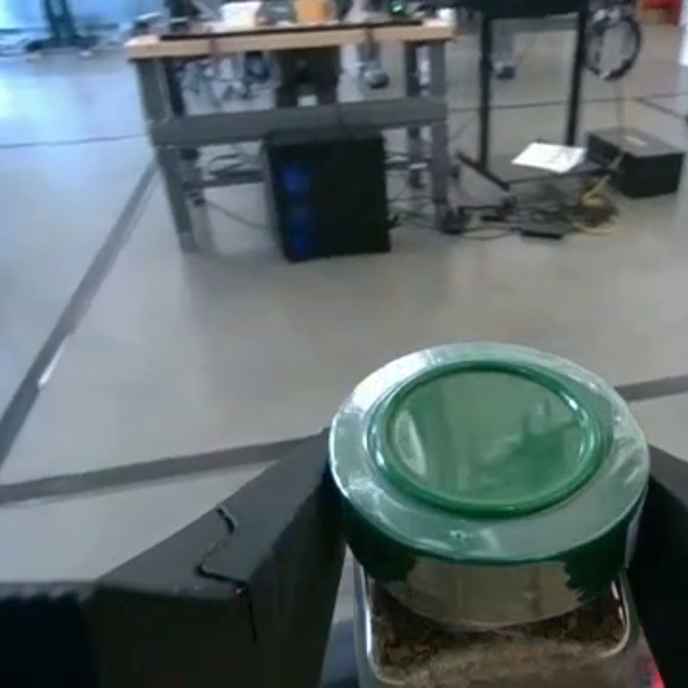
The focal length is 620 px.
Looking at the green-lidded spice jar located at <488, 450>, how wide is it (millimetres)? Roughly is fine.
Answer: 42 mm
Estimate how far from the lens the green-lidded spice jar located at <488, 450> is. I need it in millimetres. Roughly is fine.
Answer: 88 mm
